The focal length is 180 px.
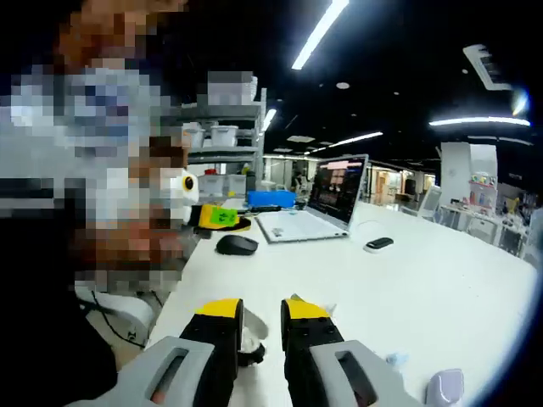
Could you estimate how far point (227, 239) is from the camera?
1.334 feet

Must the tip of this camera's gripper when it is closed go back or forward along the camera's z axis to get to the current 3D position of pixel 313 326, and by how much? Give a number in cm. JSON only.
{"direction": "back", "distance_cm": 5.7}

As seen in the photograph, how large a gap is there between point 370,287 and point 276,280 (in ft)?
0.554

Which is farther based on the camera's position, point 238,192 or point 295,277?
point 238,192

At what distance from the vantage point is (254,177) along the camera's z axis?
48.76 inches

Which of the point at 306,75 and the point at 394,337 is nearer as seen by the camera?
the point at 394,337

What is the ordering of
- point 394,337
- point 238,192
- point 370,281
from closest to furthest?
point 394,337
point 370,281
point 238,192

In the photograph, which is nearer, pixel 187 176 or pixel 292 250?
pixel 187 176

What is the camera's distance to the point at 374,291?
239mm

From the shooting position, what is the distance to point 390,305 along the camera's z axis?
0.195 metres

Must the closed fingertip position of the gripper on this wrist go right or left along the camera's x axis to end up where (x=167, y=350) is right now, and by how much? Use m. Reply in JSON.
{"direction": "left", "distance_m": 0.047}

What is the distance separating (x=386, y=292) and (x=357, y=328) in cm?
10.9

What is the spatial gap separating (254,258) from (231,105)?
2.008m

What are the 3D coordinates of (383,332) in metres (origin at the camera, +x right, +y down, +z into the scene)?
(0.149, 0.148, 0.149)

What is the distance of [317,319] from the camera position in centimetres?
7.8

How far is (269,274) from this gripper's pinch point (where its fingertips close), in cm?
19.7

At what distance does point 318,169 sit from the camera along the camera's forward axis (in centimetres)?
77.5

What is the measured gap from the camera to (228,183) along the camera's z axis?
2.043m

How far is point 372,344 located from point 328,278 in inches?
6.37

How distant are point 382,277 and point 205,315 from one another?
0.333m

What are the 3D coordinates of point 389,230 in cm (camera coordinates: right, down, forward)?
(48.7, 6.1, 57.8)

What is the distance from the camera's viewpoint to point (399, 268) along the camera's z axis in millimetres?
297

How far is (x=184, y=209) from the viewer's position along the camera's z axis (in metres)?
0.216

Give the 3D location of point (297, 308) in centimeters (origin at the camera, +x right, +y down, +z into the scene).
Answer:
(1.8, 5.3, 9.1)

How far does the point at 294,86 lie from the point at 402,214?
2928mm

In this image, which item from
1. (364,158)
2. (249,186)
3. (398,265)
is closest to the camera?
(398,265)

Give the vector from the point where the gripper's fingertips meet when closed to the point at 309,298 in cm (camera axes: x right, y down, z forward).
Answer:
(5.6, 7.1, 11.7)
